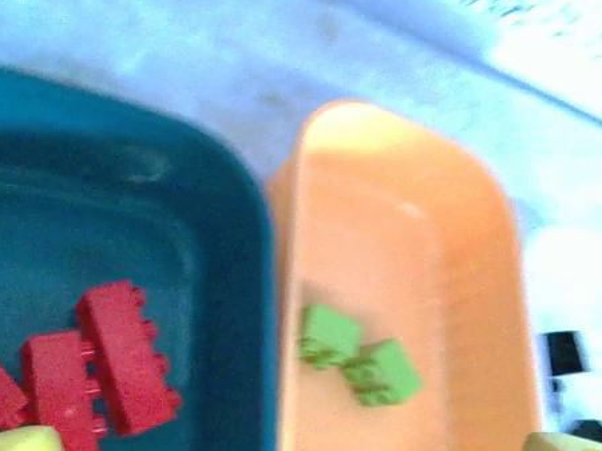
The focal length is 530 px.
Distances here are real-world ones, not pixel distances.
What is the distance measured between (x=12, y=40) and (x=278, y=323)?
0.676ft

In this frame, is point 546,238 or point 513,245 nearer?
point 513,245

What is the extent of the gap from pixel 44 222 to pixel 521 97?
1.495 ft

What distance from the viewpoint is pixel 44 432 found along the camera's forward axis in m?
0.085

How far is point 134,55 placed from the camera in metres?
0.314

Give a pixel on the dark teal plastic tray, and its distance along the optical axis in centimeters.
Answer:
(222,288), 25.8 centimeters

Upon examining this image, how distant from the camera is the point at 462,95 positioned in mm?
476

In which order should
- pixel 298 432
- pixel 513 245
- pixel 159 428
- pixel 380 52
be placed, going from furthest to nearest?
1. pixel 380 52
2. pixel 513 245
3. pixel 298 432
4. pixel 159 428

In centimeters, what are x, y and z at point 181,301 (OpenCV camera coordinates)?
(-6.2, 3.9, 26.8)

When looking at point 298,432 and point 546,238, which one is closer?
point 298,432

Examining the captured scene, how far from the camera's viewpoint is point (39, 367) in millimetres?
197

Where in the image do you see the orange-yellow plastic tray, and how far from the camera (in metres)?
[482, 248], 0.347 metres

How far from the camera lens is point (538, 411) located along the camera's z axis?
0.285 meters

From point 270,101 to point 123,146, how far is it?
0.139m

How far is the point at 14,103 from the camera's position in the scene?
0.697ft

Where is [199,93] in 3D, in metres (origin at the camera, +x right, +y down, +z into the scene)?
(-0.062, -0.081, 0.329)

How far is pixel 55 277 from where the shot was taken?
0.242 meters

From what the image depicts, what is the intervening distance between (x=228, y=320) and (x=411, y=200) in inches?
6.95

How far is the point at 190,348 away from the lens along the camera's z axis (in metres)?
0.260
